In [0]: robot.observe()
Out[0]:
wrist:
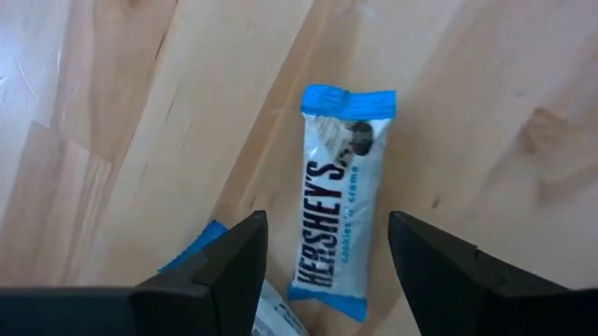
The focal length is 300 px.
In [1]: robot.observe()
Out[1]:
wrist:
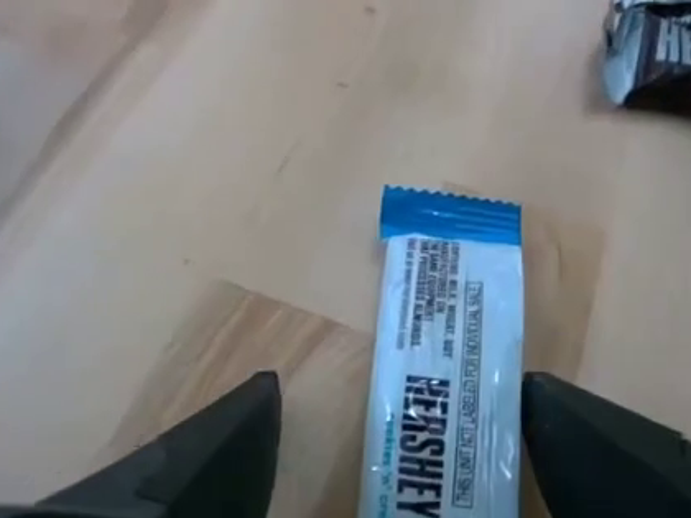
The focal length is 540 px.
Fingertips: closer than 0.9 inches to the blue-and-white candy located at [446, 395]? yes
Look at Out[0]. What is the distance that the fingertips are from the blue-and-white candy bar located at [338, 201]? 0.4 inches
